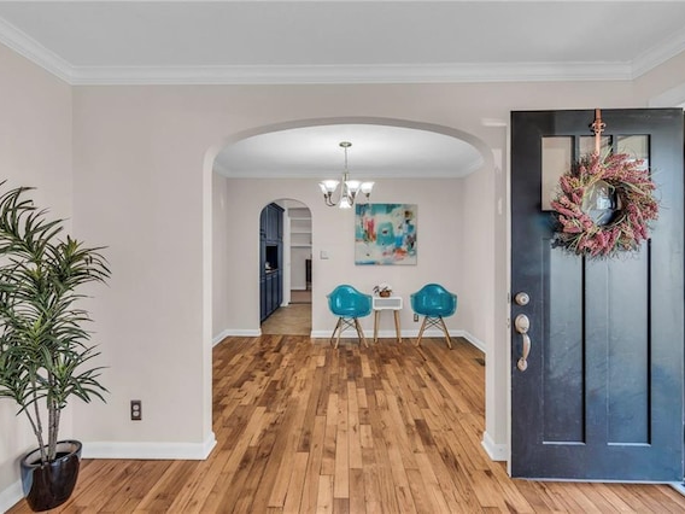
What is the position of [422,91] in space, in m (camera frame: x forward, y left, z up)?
(2.43, -0.49, 1.03)

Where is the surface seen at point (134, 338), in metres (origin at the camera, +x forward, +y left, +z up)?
(2.44, 1.32, -0.52)

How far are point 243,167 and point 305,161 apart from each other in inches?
37.3

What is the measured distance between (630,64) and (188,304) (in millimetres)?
3042

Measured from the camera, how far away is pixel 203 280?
8.07ft

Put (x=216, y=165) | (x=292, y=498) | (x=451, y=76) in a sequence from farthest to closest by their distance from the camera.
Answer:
(x=216, y=165)
(x=451, y=76)
(x=292, y=498)

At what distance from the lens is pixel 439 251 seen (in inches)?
224

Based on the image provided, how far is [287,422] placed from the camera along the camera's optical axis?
2.92 metres

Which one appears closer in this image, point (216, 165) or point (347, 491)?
point (347, 491)

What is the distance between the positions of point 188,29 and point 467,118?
1.66 meters

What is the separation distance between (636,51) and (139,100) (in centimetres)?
294

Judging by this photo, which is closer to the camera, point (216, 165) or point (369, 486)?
point (369, 486)

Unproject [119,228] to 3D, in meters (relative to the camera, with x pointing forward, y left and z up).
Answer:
(2.44, 1.41, 0.18)

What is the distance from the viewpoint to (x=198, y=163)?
8.05ft

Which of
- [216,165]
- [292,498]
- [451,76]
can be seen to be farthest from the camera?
[216,165]

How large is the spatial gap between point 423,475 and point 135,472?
1.69 m

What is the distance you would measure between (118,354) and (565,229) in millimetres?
2729

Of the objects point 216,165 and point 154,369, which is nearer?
point 154,369

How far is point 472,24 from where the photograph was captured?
6.42ft

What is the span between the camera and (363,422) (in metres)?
2.93

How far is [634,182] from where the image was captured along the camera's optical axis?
6.80 ft

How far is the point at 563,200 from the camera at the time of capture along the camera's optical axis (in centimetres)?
209

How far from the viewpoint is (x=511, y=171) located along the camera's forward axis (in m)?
2.21
